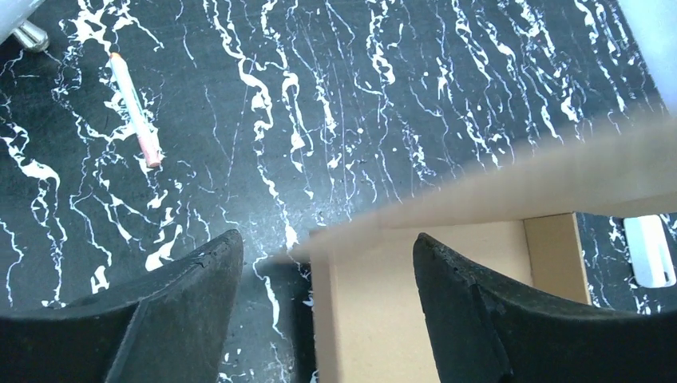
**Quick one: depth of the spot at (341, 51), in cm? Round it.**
Roughly 43 centimetres

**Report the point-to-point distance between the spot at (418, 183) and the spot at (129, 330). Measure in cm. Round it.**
Roughly 39 centimetres

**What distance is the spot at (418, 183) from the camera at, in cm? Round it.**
Roughly 43 centimetres

